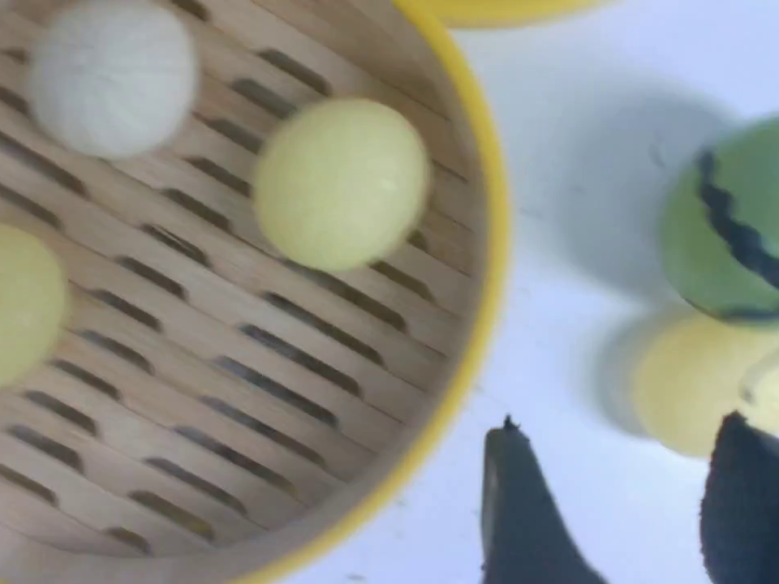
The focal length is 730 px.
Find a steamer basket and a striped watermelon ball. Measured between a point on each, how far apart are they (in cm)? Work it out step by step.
Steamer basket: pixel (237, 406), depth ≈ 24.8 cm
Striped watermelon ball: pixel (749, 213), depth ≈ 20.2 cm
Gap across the image ≈ 15.7 cm
Depth gap = 24.8 − 20.2 = 4.6 cm
Total distance = √(gap across the image² + depth gap²) = √(15.7² + 4.6²) = 16.4 cm
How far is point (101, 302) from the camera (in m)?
0.25
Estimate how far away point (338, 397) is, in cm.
24.7
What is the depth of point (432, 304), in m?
0.24
